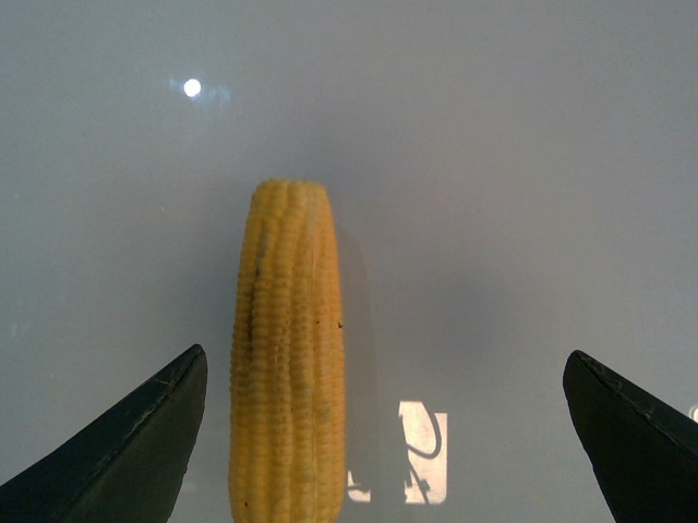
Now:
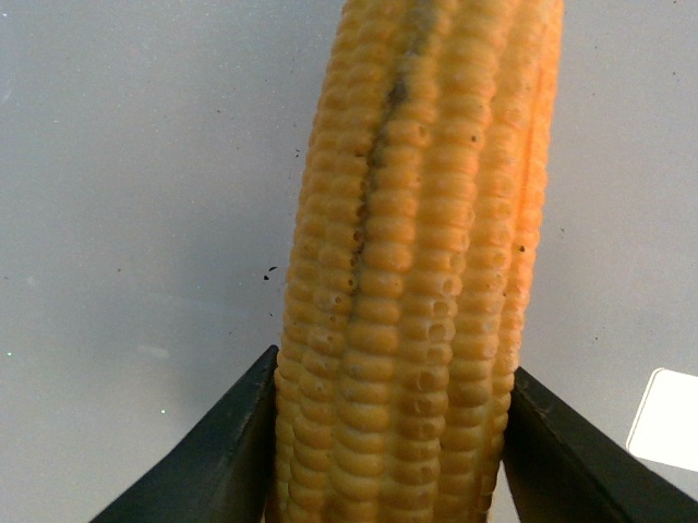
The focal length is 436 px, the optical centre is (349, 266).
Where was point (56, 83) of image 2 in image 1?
[113, 290]
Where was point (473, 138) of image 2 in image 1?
[285, 284]
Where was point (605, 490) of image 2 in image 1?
on the gripper
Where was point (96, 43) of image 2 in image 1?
[130, 267]
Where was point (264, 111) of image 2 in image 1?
[216, 281]
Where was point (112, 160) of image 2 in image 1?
[145, 322]
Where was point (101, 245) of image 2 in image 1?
[144, 367]
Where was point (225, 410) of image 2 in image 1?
on the gripper
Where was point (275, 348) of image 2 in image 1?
on the gripper
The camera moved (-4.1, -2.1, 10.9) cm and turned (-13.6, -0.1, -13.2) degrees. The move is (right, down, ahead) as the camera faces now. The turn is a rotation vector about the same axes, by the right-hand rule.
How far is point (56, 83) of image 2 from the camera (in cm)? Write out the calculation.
Same point in image 1: (113, 290)
Lens distortion: small
Corrected for the turn = (113, 290) rotated by (13.6, 0.1, 13.2) degrees = (120, 130)
Shift in x = 120 - 56 = 64 px
Pixels from centre = 120 - 349 = -229 px
Depth = (focal length * move right - pixels from centre * move ahead) / shift = (436 * (-4.1) - (-229) * 10.9) / 64 = (-1787.6 - (-2496.1)) / 64 = 708.5 / 64 = 11.1 cm
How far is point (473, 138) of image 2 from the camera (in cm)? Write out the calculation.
Same point in image 1: (285, 284)
Lens distortion: small
Corrected for the turn = (285, 284) rotated by (13.6, 0.1, 13.2) degrees = (294, 165)
Shift in x = 294 - 473 = -179 px
Pixels from centre = 294 - 349 = -55 px
Depth = (focal length * move right - pixels from centre * move ahead) / shift = (436 * (-4.1) - (-55) * 10.9) / (-179) = (-1787.6 - (-599.5)) / (-179) = -1188.1 / (-179) = 6.6 cm
